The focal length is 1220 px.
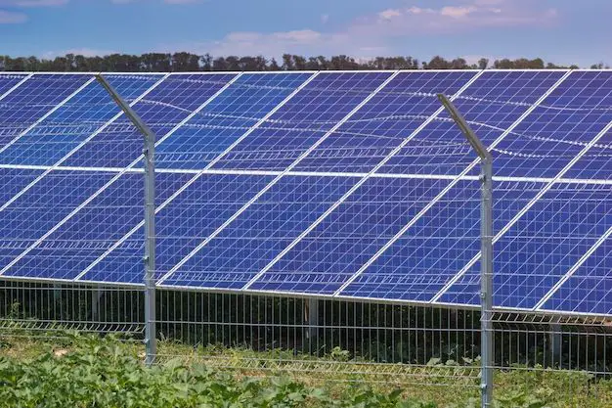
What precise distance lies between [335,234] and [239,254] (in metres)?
1.16

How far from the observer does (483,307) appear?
1022 centimetres

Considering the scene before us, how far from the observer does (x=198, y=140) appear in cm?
1662

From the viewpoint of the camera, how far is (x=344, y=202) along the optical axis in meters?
13.6

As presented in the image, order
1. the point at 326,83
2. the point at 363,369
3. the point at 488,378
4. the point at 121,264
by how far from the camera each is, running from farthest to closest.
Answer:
the point at 326,83, the point at 121,264, the point at 363,369, the point at 488,378

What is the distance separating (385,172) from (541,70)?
352 cm

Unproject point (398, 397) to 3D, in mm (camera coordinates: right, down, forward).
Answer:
(765, 1602, 10102)

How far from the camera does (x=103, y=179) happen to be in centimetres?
1611

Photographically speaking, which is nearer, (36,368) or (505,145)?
(36,368)

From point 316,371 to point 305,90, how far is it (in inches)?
275

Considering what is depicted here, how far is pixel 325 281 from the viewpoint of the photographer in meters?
13.8

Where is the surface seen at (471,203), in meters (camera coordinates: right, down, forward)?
(1.91, -0.01, 14.04)

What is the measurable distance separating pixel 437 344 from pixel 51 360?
4532 mm

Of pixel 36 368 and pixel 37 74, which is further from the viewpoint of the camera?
pixel 37 74

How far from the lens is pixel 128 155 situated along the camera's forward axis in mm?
16453

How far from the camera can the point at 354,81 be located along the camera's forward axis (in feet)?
57.7

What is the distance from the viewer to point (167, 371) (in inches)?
432

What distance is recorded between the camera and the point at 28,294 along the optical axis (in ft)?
50.9

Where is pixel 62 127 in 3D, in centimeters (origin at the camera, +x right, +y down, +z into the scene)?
(-356, -111, 1780)

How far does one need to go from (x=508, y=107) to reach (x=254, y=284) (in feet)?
14.4

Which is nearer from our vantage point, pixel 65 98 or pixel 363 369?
pixel 363 369

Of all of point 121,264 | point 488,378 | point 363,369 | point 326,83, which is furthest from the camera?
point 326,83

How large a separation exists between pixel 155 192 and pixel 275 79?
3.39 meters
